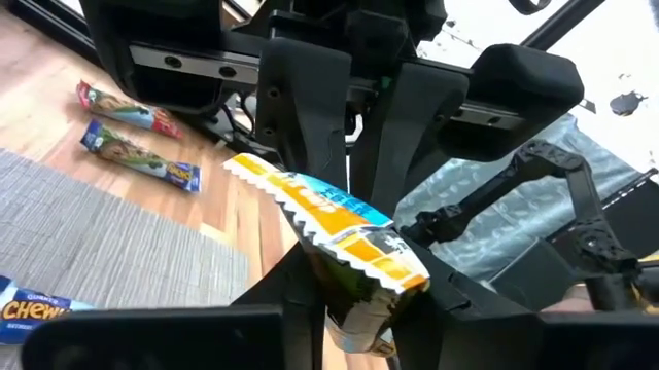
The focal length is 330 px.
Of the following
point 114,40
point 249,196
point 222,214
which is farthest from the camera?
point 249,196

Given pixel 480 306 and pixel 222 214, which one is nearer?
pixel 480 306

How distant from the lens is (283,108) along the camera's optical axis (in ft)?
0.407

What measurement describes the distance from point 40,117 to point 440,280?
17.39 inches

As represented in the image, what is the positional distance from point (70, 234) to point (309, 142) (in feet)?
0.938

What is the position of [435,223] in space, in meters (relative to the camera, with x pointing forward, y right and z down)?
(0.980, 0.302, 0.104)

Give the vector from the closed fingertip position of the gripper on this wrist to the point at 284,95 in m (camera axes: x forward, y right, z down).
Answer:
(0.011, -0.027, -0.053)

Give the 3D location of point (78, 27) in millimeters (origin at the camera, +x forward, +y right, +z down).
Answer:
(469, -360, -229)

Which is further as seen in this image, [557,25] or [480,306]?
[557,25]

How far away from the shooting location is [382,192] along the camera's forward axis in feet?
0.392

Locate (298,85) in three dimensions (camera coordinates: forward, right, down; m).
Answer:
(0.116, -0.012, -0.036)

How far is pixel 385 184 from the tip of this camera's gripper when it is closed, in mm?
25

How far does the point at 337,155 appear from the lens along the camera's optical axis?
119mm

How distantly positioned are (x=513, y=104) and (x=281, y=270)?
12.9cm

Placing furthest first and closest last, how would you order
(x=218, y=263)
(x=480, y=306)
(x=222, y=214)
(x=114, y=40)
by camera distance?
(x=222, y=214) > (x=218, y=263) > (x=114, y=40) > (x=480, y=306)

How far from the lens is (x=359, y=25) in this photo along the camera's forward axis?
5.00 inches

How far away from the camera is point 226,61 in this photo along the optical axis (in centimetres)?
13.3

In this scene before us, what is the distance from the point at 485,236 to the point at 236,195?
2.780 meters

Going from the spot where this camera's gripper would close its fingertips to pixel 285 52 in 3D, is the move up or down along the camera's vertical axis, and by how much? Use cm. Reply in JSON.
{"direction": "up", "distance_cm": 6.5}

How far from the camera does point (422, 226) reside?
1.001 metres

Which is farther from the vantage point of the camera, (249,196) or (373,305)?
(249,196)

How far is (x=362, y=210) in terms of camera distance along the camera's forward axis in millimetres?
83

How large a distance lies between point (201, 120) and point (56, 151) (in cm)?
24.3

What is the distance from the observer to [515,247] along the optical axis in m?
2.704

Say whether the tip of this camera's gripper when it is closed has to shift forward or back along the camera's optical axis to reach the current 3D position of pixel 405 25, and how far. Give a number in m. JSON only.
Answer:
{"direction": "forward", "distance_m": 0.021}

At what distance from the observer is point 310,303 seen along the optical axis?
0.062 meters

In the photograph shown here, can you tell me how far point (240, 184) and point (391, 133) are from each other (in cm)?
45.6
